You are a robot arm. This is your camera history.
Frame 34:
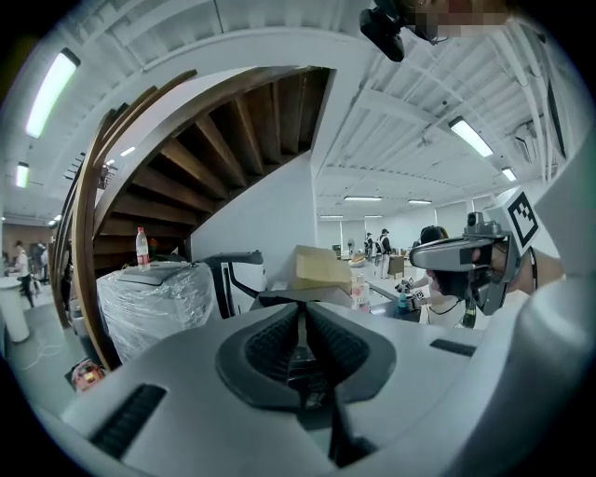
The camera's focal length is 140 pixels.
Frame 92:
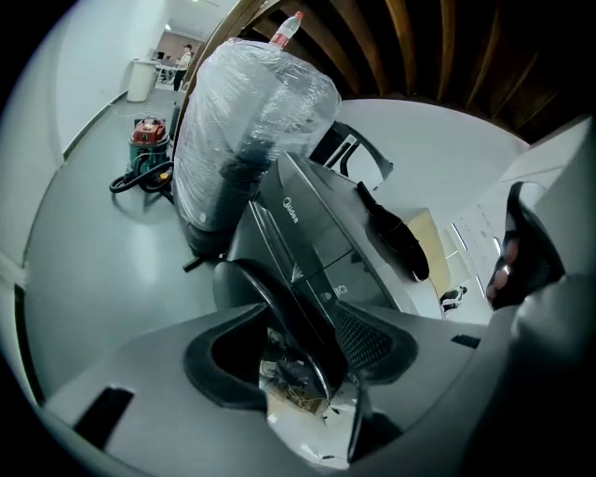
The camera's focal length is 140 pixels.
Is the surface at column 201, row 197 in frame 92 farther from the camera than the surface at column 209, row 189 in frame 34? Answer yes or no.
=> No.
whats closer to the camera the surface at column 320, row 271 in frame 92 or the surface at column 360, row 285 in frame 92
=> surface at column 360, row 285 in frame 92
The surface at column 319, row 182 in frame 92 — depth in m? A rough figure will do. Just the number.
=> 0.2
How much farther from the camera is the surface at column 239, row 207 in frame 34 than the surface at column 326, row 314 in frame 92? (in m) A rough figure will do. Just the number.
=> 1.6
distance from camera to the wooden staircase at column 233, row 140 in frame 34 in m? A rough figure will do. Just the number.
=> 1.0
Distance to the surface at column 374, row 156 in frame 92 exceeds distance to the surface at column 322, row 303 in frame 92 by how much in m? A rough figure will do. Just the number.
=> 0.6
